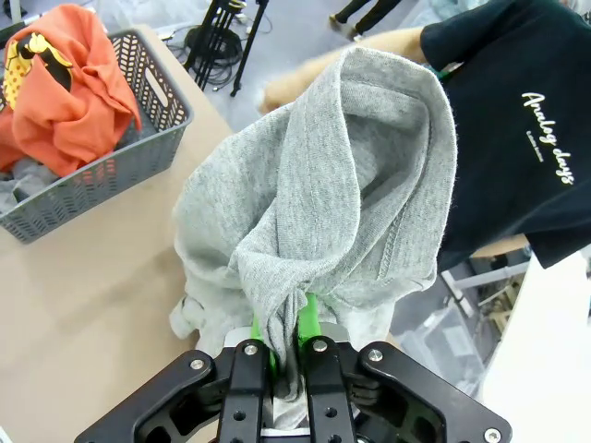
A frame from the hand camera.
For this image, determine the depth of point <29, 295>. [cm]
Approx. 35 centimeters.
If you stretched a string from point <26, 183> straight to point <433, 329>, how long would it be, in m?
Approx. 1.84 meters.
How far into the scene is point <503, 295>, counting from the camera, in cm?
Approx. 194 centimeters.
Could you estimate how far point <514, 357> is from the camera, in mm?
Approx. 749 millimeters.
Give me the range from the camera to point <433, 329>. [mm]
Approx. 1682 millimeters.
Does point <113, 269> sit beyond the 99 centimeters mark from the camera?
Nope.
